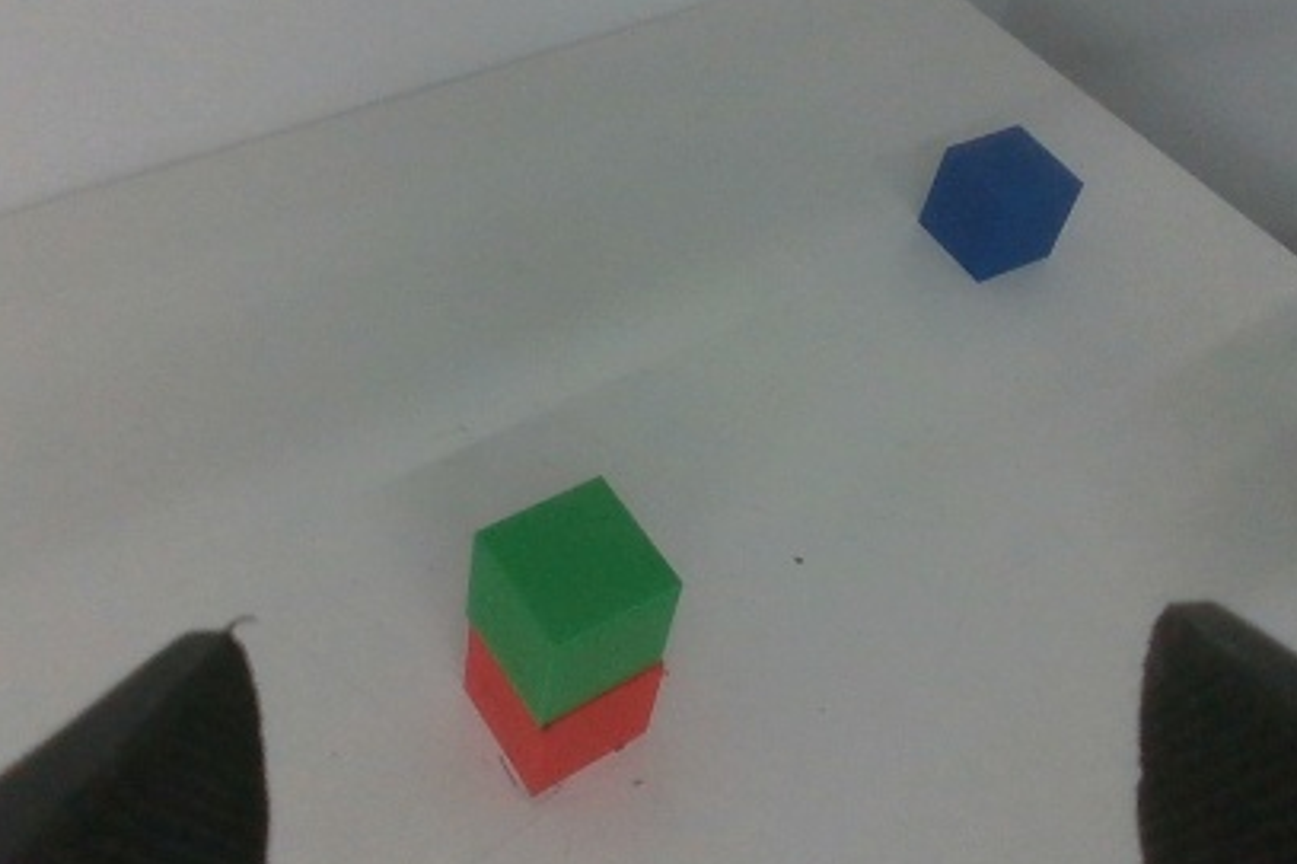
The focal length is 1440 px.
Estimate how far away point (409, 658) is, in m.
0.54
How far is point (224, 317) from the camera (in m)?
0.64
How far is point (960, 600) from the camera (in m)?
0.58
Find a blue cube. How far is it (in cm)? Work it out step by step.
Pixel: (1005, 192)
Opposite edges: (948, 251), (1047, 151)
Span in the image = √((1047 − 948)² + (251 − 151)²) = 141 px
Real span ≈ 6.8 cm
Distance from the camera = focal length × real span ÷ span in the image = 1440 × 6.8 ÷ 141 = 69.4 cm
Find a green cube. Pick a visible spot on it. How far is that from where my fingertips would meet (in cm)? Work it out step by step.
Where the fingertips would meet: at (714, 707), depth ≈ 11.9 cm
Green cube: at (572, 578), depth ≈ 45.1 cm
Ahead = object depth − fingertip depth = 45.1 − 11.9 = 33.2 cm
Right of the fingertips ≈ -3.4 cm
Down from the fingertips ≈ 3.9 cm
Straight-line distance = √(ahead² + right² + down²) = √(33.2² + (-3.4)² + 3.9²) = 33.6 cm
